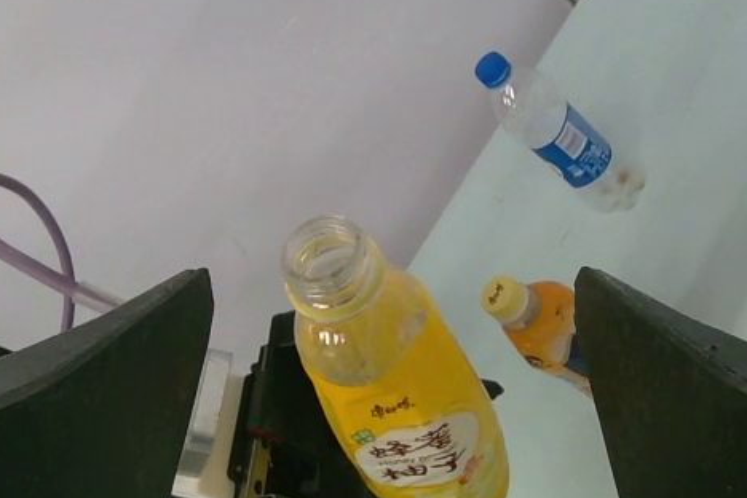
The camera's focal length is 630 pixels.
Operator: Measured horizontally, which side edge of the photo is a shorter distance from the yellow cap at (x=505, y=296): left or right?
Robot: right
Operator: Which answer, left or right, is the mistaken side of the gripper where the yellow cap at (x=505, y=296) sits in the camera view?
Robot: left
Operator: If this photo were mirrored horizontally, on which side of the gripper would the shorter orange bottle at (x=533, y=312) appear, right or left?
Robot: left
